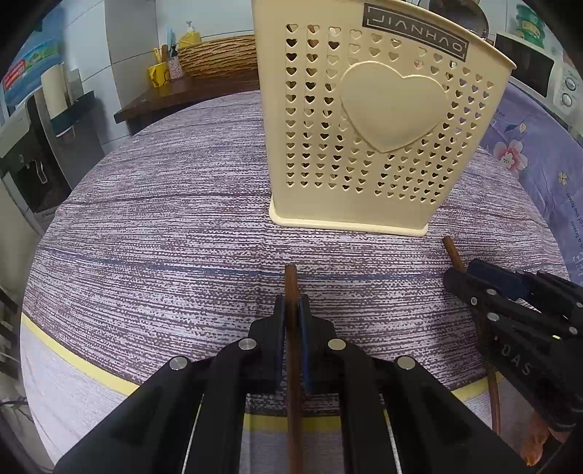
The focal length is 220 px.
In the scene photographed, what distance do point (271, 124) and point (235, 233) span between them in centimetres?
8.4

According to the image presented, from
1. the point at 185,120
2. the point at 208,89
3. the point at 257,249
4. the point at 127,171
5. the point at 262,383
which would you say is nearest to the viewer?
the point at 262,383

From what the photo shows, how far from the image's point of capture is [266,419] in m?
0.09

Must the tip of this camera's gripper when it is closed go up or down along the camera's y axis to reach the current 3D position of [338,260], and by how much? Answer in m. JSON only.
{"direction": "up", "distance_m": 0.024}

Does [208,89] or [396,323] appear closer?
[396,323]

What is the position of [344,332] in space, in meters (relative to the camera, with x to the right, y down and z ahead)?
(0.030, 0.051, 0.120)

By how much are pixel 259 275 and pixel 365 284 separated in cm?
6.8

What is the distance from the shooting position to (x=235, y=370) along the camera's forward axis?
6.3 centimetres

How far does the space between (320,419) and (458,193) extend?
25.7 centimetres

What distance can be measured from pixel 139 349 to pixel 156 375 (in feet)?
0.25

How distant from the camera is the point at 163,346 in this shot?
109mm

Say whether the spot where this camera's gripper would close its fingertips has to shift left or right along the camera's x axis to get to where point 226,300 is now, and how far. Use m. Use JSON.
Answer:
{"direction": "left", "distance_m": 0.040}

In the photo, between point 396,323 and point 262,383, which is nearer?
point 262,383

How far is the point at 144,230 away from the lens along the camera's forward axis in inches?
6.33

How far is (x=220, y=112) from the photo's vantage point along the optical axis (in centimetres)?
31.0

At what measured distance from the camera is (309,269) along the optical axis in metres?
0.14

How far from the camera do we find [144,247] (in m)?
0.15

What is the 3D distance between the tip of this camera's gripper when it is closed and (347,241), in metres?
0.06

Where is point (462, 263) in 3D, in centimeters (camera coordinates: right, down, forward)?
(14.2, 1.5, 14.7)

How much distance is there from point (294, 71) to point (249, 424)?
0.571ft

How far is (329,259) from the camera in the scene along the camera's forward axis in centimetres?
15.0

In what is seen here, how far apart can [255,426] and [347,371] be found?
0.07 m

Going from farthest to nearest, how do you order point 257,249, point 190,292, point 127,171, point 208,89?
point 208,89
point 127,171
point 257,249
point 190,292

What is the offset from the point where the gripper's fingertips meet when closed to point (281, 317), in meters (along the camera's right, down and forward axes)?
(-0.005, -0.001, -0.031)

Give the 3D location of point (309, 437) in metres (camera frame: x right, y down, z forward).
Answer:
(0.009, 0.099, 0.083)

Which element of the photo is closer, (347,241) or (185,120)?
(347,241)

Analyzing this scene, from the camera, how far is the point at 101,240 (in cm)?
15.4
